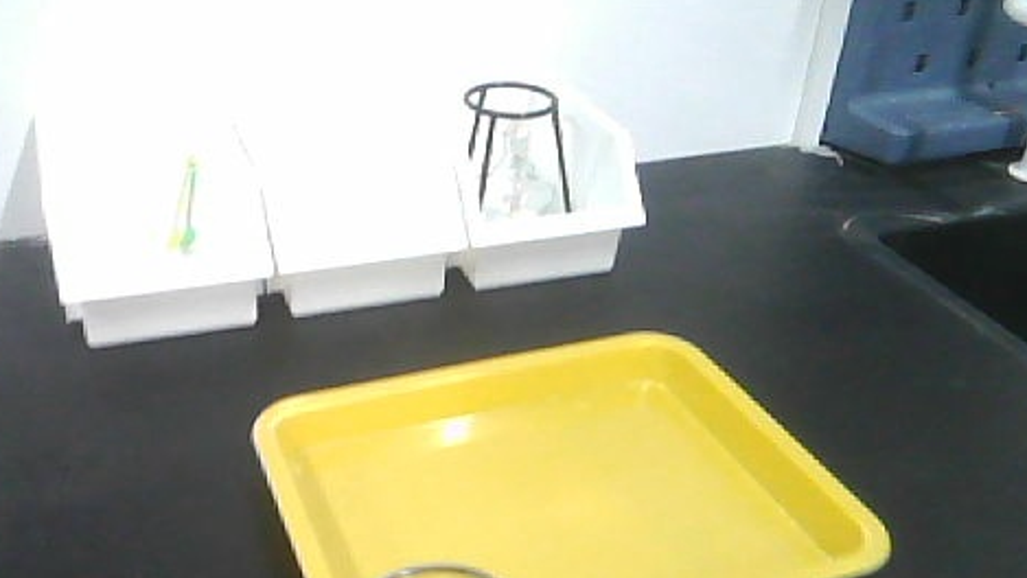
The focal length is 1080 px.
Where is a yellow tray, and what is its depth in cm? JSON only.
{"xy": [605, 471], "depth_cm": 71.8}
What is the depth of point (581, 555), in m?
0.65
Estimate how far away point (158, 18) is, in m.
0.91
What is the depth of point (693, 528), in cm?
67.4
